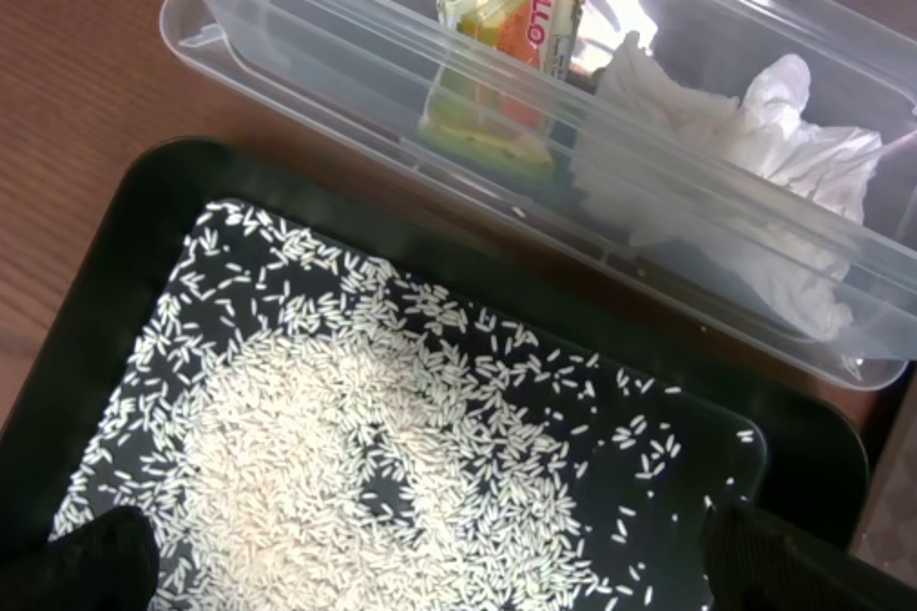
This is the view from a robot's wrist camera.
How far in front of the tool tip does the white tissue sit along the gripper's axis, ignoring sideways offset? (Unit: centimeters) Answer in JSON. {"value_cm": 14.1}
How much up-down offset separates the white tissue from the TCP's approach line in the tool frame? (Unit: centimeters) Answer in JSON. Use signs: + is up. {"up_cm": 3.4}
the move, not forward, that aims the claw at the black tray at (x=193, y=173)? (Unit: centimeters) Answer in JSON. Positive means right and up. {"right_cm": -8.6, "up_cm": 2.7}
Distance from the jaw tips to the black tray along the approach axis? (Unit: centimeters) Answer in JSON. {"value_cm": 15.2}
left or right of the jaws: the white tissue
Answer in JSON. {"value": "right"}
